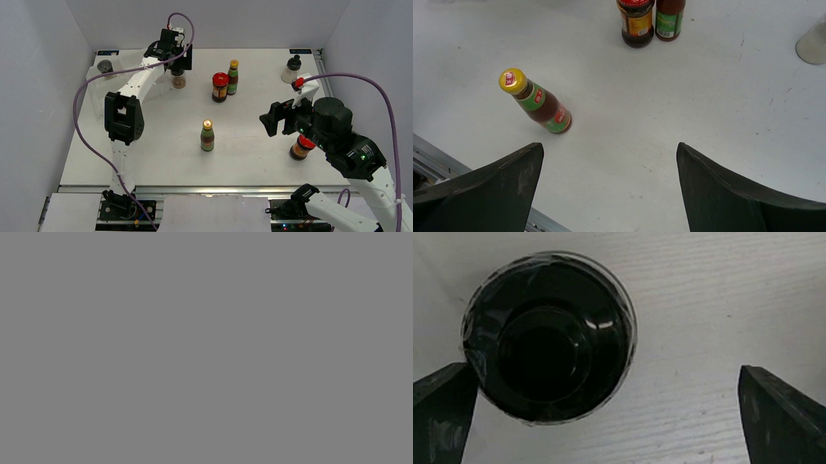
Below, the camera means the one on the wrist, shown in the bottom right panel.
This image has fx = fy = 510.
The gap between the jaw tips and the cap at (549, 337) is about 20 millimetres.
